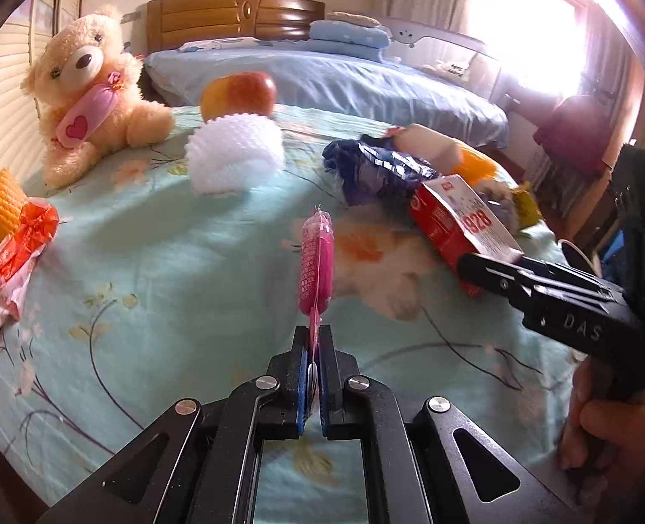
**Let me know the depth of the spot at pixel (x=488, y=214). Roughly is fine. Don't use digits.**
sixteen centimetres

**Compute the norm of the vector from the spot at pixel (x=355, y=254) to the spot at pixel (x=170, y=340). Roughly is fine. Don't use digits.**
thirteen centimetres

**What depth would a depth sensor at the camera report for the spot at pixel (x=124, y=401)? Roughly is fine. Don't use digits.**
nine centimetres

